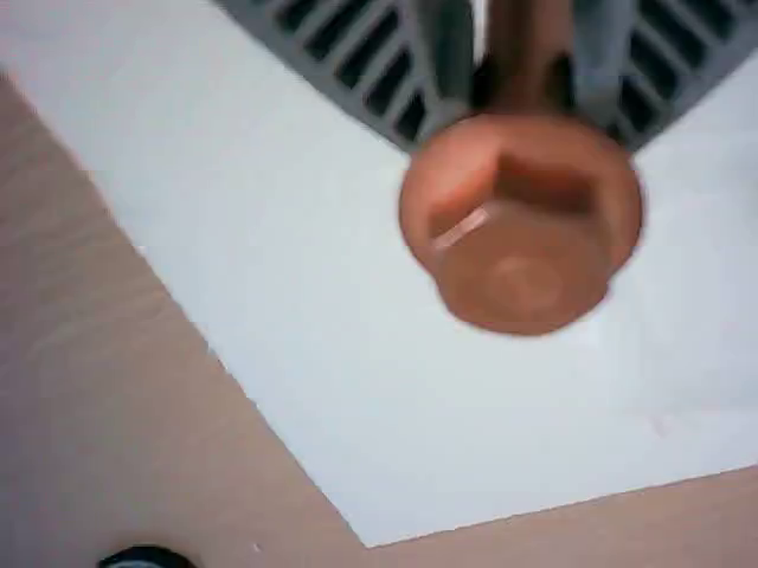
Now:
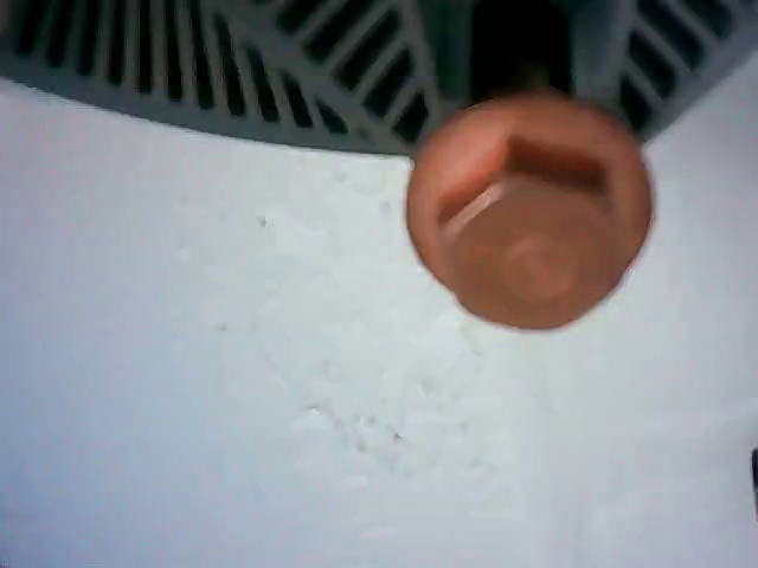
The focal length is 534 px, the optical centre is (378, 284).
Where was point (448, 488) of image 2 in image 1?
out of view
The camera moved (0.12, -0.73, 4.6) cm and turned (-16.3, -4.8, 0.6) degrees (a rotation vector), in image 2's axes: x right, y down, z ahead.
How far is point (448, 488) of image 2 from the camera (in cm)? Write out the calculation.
In image 1: out of view, so can't triangulate
Depth by eye ≈ 21.6 cm
